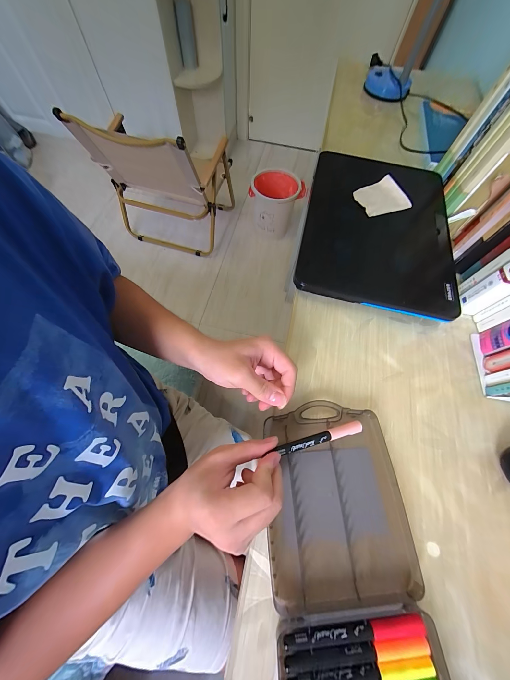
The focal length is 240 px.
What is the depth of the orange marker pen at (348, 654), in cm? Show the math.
Edge pixels: (283, 666), (429, 644)
True size across the line of sight ≈ 13.6 cm
Apparent size = √((429 - 283)² + (666 - 644)²) = 148 px
Distance from the camera = focal length × true size / apparent size = 240 × 13.6 / 148 = 22.1 cm
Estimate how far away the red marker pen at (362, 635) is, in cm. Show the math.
Edge pixels: (283, 642), (424, 624)
True size across the line of sight ≈ 13.5 cm
Apparent size = √((424 - 283)² + (642 - 624)²) = 142 px
Distance from the camera = focal length × true size / apparent size = 240 × 13.5 / 142 = 22.8 cm
